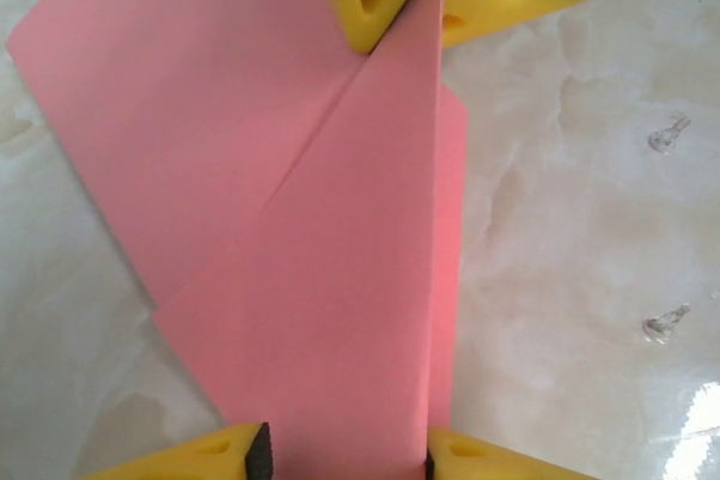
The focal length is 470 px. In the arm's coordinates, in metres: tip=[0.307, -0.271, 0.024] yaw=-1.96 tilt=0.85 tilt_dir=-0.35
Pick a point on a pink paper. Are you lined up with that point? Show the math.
Pink paper: pixel (300, 329)
Spot straight below the gripper: (340, 448)
Gap right in the image: about -0.009 m
Gap up in the image: about 0.025 m
Image right, in the arm's axes = (cos(yaw), sin(yaw)) = (cos(-1.96), sin(-1.96)) = (-0.379, -0.925)
Image up, in the arm's axes = (-sin(yaw), cos(yaw)) = (0.925, -0.379)
Move = gap right * image right + gap up * image up = -0.009 * (-0.379, -0.925) + 0.025 * (0.925, -0.379) = (0.027, -0.001) m
Target = tip + move = (0.307, -0.271) + (0.027, -0.001) = (0.334, -0.272) m
Length of the move = sqrt(0.027^2 + (-0.001)^2) = 0.027 m
Lined up (within 0.02 m)? 0.027 >= 0.02, so no
